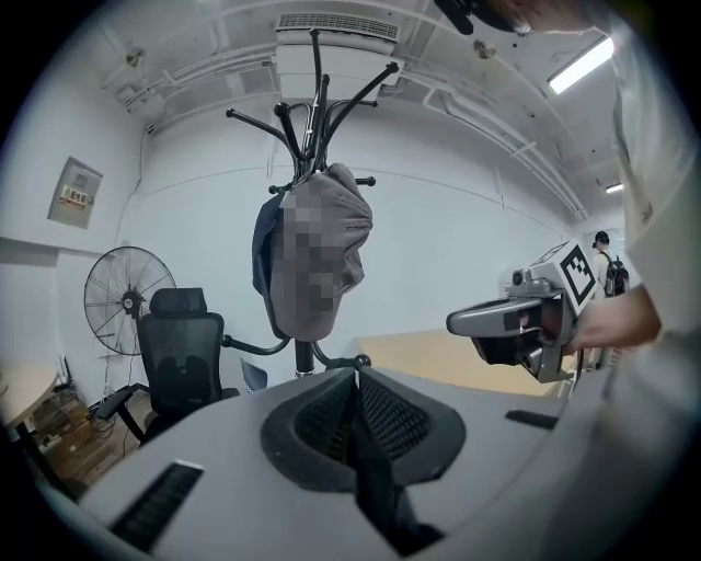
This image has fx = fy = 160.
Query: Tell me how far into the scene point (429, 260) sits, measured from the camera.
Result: Approx. 1.33 m.
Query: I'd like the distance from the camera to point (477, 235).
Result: Approx. 1.43 m.
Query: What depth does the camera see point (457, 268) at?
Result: Approx. 1.38 m.
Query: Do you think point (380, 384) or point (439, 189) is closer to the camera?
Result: Point (380, 384).
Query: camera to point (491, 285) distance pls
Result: Approx. 1.46 m.
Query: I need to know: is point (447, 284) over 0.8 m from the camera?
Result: Yes.
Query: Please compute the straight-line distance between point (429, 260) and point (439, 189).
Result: Approx. 0.72 m.
